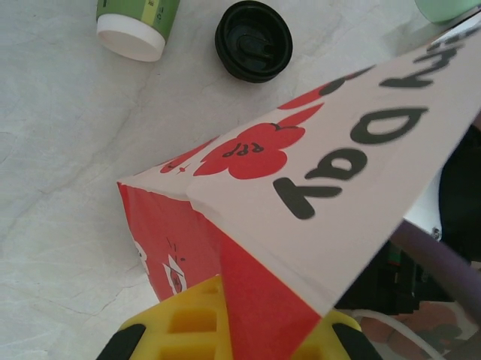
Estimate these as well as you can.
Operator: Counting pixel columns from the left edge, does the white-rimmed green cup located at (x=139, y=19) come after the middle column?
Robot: no
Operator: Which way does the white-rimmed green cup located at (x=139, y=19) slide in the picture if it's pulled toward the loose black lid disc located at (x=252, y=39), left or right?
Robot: right
